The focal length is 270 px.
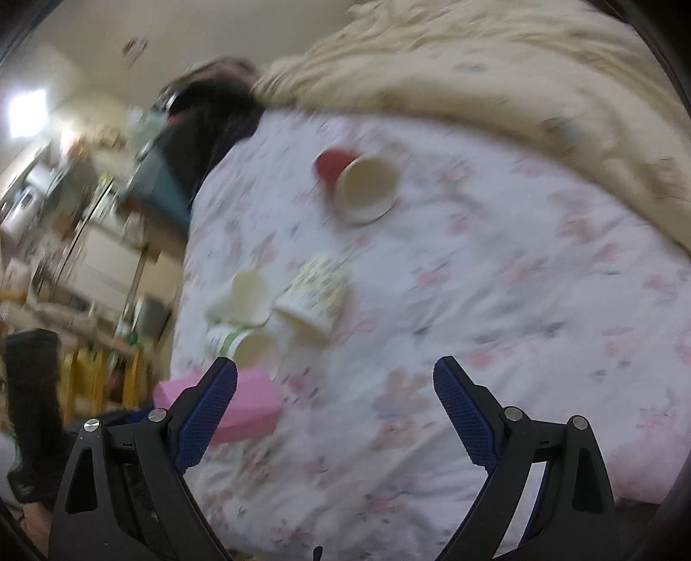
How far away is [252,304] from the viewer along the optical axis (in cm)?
32.5

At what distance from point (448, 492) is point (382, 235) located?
0.285 meters

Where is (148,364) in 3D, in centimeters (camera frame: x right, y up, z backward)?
(-124.3, -51.3, -140.4)

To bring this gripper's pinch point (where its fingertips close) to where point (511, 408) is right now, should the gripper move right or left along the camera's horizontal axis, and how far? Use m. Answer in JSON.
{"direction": "right", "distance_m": 0.060}

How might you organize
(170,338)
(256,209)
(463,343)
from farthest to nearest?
(170,338), (256,209), (463,343)

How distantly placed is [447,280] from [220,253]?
0.402 meters

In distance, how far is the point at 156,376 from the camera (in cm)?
129.8

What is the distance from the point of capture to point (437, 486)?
0.536ft

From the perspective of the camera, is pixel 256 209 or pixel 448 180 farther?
pixel 256 209

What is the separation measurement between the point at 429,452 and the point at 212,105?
4.089ft

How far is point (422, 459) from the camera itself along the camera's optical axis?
18.0 centimetres

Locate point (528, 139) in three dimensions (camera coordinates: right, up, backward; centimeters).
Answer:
(25.0, 19.1, -23.5)

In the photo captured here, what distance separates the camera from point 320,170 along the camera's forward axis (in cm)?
35.6

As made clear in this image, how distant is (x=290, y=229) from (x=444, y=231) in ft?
0.760

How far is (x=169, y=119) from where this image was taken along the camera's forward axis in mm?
850

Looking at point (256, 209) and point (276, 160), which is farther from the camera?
point (276, 160)

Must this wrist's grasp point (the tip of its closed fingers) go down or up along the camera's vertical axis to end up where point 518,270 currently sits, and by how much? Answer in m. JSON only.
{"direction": "up", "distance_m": 0.052}

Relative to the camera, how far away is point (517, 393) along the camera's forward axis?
16.9 centimetres

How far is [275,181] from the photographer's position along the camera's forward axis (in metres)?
0.492

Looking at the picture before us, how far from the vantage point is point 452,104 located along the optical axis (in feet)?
0.954

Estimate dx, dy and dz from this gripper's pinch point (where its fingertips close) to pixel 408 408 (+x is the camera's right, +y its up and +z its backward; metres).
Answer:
(0.064, -0.072, -0.083)

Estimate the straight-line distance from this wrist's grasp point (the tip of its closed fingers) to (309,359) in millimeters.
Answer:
168

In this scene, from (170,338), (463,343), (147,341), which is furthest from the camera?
(147,341)

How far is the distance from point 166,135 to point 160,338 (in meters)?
1.303

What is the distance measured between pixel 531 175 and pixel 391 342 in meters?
0.254

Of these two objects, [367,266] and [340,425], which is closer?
[340,425]

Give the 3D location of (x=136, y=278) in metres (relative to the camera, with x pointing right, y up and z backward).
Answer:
(-2.015, 0.083, -2.163)
